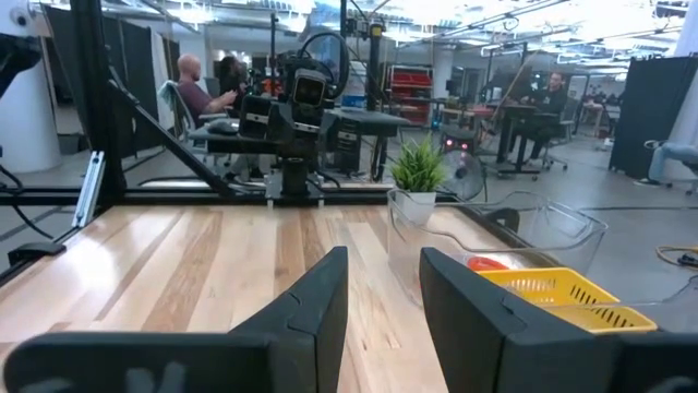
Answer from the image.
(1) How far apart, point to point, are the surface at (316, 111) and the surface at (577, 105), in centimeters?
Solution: 499.2 centimeters.
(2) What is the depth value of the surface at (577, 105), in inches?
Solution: 175.3 inches.
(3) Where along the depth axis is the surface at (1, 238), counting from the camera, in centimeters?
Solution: 56.3 centimeters.
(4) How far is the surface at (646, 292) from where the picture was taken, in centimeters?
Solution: 224.9 centimeters.
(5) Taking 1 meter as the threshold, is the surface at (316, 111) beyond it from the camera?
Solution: No.
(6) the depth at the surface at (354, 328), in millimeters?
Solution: 380 millimeters.
